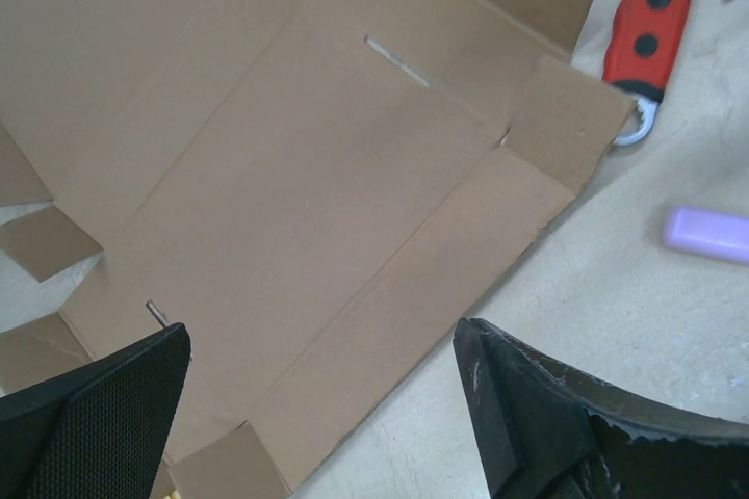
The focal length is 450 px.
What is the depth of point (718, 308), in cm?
24.1
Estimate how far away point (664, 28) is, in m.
0.247
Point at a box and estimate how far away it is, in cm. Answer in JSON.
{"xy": [314, 156], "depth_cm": 31.4}
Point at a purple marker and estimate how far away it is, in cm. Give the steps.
Location: (705, 233)
Opposite edges: (723, 259), (732, 215)
Size in pixels = √((732 − 723)² + (259 − 215)²) = 45 px
Actual size ≈ 2.3 cm
Depth = focal length × actual size / size in pixels = 450 × 2.3 / 45 = 23.0 cm
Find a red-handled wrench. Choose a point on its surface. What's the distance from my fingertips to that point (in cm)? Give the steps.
Where the fingertips would meet: pixel (329, 327), depth ≈ 14.8 cm
Red-handled wrench: pixel (650, 41), depth ≈ 24.8 cm
Forward = object depth − fingertip depth = 24.8 − 14.8 = 10.0 cm
Right of the fingertips ≈ 17.5 cm
Down from the fingertips ≈ -14.4 cm
Straight-line distance = √(forward² + right² + down²) = √(10.0² + 17.5² + (-14.4)²) = 24.8 cm
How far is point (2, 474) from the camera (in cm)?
6.9
